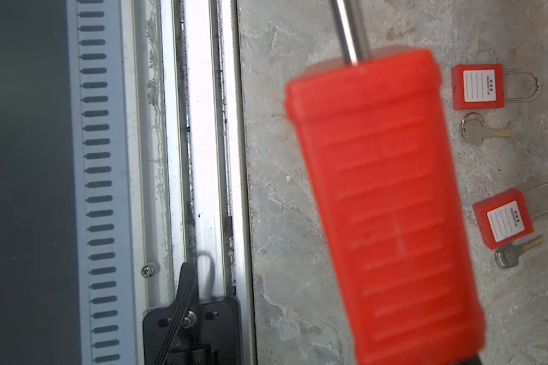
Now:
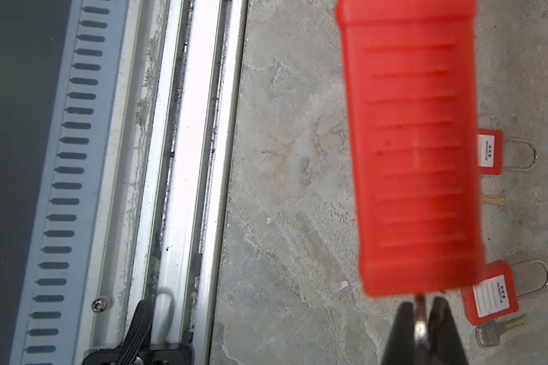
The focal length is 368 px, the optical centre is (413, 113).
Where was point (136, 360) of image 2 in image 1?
[189, 314]
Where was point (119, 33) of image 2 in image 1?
[116, 19]
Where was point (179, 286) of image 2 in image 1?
[216, 246]
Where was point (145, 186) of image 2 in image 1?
[168, 161]
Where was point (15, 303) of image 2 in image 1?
[74, 280]
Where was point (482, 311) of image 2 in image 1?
[498, 236]
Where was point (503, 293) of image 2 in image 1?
[517, 218]
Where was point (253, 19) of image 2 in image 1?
out of view
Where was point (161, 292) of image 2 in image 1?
[200, 254]
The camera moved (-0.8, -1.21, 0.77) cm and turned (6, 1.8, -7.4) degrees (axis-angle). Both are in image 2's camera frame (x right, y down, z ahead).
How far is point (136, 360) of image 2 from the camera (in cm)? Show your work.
In image 1: (189, 314)
Lens distortion: small, but non-square pixels can throw off triangulation
Depth by eye: about 27.5 cm
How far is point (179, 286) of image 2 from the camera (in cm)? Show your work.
In image 1: (216, 246)
Lens distortion: small, but non-square pixels can throw off triangulation
Depth by eye: about 29.6 cm
